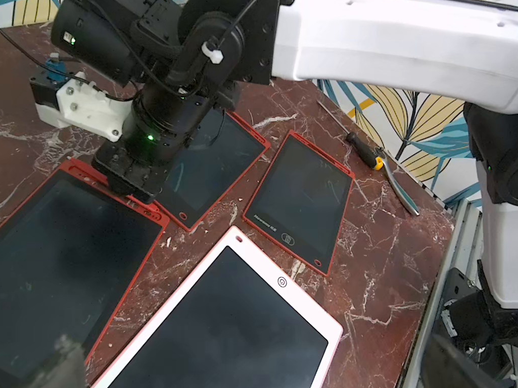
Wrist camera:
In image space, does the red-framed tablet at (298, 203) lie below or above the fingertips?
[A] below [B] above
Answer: B
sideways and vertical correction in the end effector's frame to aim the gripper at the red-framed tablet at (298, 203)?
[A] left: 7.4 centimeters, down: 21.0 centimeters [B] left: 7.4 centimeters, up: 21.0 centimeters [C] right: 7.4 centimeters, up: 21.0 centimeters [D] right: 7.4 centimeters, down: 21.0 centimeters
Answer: D
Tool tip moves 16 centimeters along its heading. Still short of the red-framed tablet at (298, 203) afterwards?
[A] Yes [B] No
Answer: A
